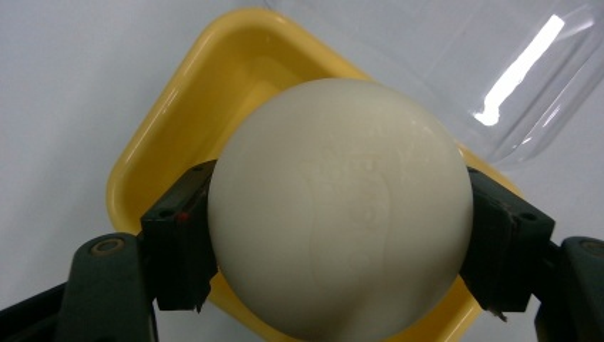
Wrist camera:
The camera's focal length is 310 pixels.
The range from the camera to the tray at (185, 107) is 107 millimeters.
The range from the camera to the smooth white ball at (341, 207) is 66 millimeters.
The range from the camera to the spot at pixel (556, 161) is 137 millimeters.
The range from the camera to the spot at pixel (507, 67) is 133 millimeters.
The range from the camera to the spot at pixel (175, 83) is 98 millimeters.
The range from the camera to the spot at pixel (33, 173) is 145 millimeters.
